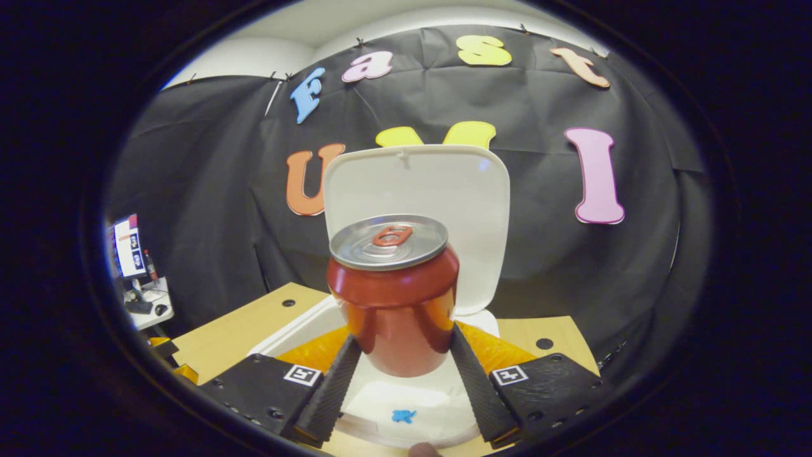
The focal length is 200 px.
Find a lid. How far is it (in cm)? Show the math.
Position in the image: (390, 242)
Endpoints: (330, 242), (446, 242)
Size in the image = 446 - 330 = 116 px
True size ~ 5.3 cm
Depth = focal length * true size / size in the image = 200 * 5.3 / 116 = 9.1 cm
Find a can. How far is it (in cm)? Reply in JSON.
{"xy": [393, 268], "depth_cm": 7.5}
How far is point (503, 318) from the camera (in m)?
0.538
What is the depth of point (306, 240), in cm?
73.6
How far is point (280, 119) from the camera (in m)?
0.694
